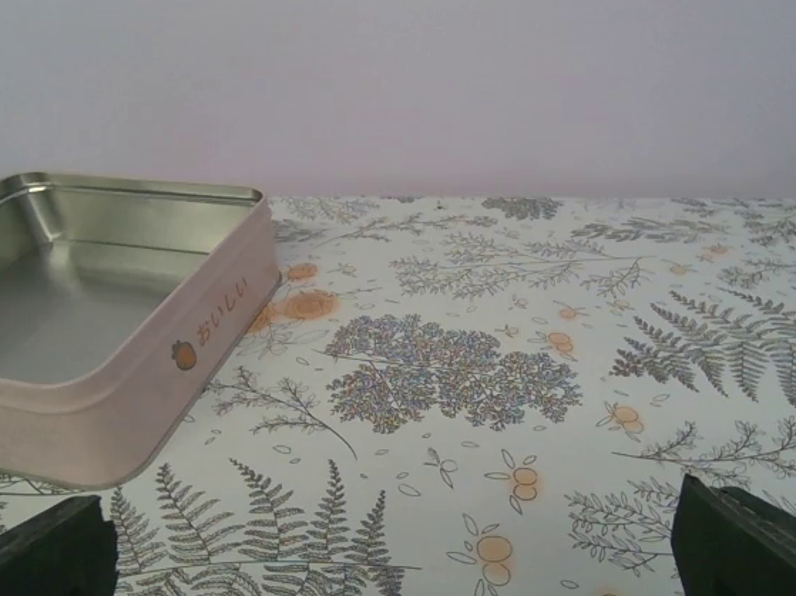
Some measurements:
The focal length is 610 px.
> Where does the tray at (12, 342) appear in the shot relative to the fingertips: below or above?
above
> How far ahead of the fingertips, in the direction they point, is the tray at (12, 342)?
around 0.216m
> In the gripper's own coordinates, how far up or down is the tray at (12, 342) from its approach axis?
0.086m down
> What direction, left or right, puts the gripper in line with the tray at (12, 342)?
left
